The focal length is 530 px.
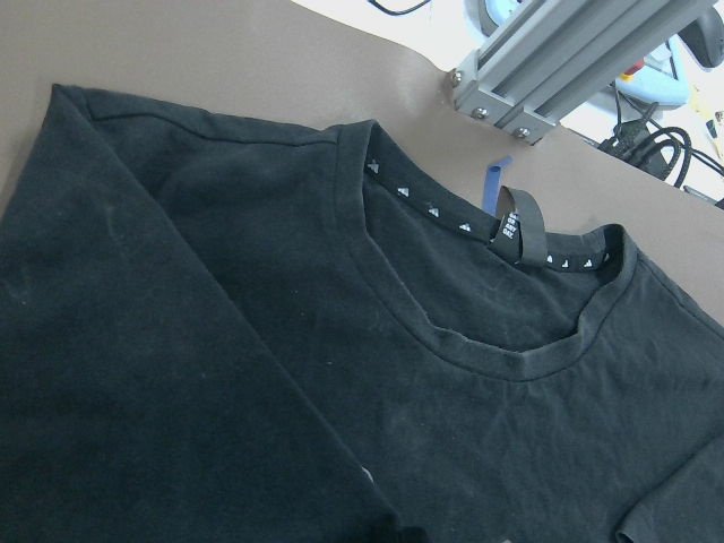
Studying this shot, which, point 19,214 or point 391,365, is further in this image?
point 391,365

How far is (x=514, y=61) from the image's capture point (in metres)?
0.28

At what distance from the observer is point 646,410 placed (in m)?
0.31

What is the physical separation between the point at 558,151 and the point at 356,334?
0.677ft

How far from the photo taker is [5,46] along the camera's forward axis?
21.9 centimetres

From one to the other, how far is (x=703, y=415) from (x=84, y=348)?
0.35 m

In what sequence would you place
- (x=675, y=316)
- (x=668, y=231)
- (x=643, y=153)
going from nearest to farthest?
(x=675, y=316)
(x=668, y=231)
(x=643, y=153)

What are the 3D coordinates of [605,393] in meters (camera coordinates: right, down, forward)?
(0.139, 0.068, 0.300)

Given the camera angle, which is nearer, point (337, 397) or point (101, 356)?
point (101, 356)

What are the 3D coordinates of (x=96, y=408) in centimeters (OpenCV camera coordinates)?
(-9.4, 4.7, 18.5)

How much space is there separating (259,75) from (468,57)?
0.420ft

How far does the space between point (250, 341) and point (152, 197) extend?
72 mm

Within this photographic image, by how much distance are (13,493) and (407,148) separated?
0.778ft

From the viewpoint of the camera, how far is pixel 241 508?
193 millimetres

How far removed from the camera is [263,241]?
0.24 m

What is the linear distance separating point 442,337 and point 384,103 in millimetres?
138

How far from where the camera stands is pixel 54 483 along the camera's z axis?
0.17 m

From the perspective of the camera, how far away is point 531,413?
0.892 feet

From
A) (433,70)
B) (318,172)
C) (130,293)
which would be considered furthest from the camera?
(433,70)

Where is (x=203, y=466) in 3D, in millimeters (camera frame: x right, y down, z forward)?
(-59, 71, 193)

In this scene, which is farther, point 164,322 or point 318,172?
point 318,172

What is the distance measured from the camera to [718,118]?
0.70 m

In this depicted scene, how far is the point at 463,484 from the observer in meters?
0.24
